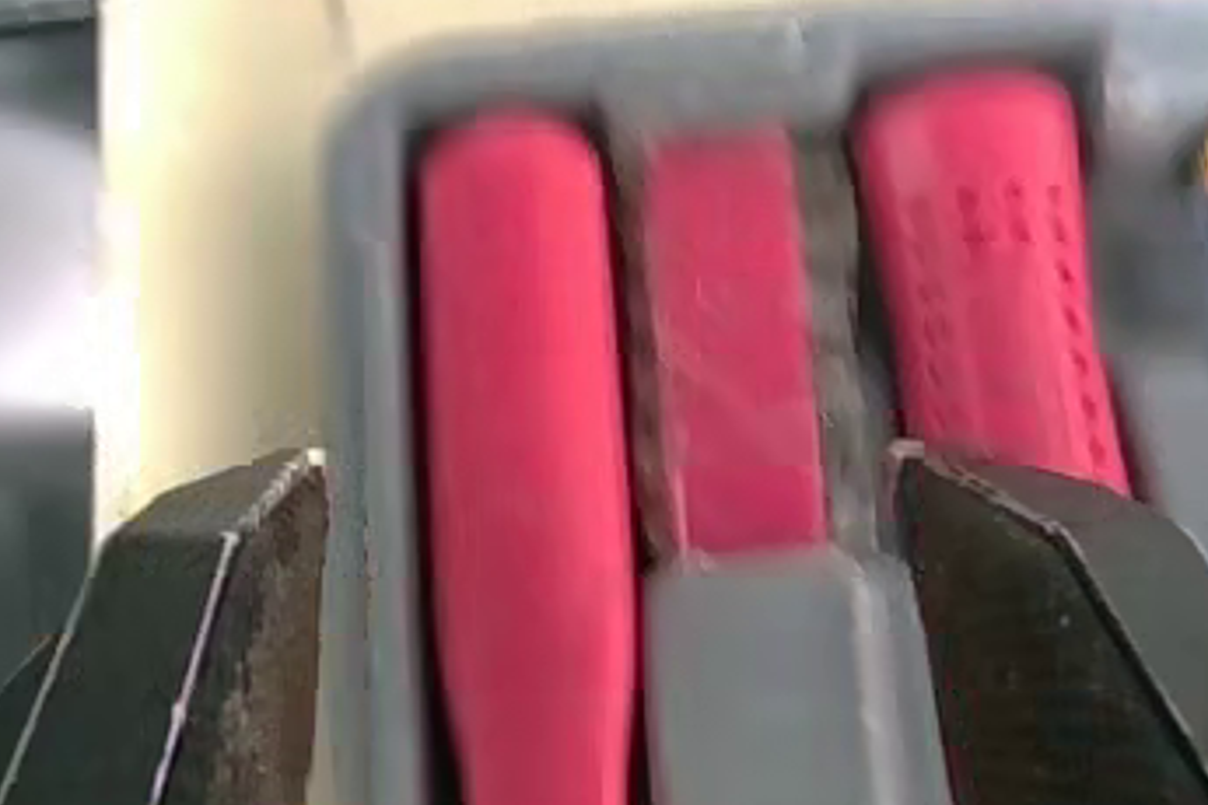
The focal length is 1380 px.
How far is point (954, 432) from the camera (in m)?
0.136
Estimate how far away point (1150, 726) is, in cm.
6.4
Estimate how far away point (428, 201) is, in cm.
14.6
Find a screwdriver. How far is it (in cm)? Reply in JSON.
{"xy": [533, 600], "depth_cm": 13.6}
